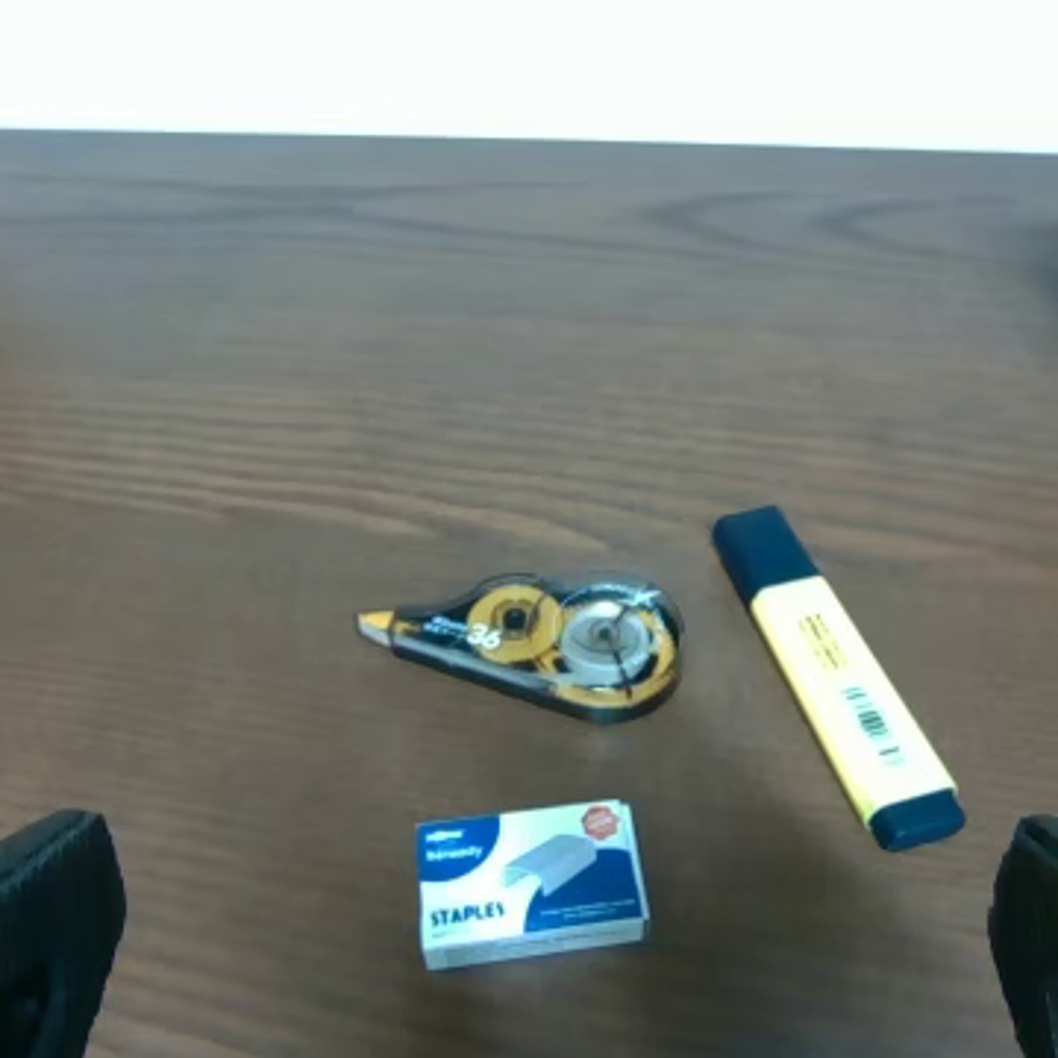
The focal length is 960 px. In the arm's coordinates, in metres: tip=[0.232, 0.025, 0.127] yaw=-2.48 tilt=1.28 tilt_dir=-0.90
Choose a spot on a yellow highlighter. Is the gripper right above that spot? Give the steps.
Yellow highlighter: pixel (877, 747)
Going straight down, the gripper lands: below the picture
Offset right in the picture ≈ 0.082 m
Offset up in the picture ≈ 0.096 m
Picture right, in the arm's axes = (cos(yaw), sin(yaw)) = (cos(-2.48), sin(-2.48)) = (-0.789, -0.614)
Picture up, in the arm's axes = (-sin(yaw), cos(yaw)) = (0.614, -0.789)
Move = offset right × picture right + offset up × picture up = 0.082 × (-0.789, -0.614) + 0.096 × (0.614, -0.789) = (-0.006, -0.126) m
Target = tip + move = (0.232, 0.025) + (-0.006, -0.126) = (0.226, -0.101) m
Length of the move = √((-0.006)² + (-0.126)²) = 0.126 m
Lined up (within 0.02 m)? 0.126 ≥ 0.02, so no
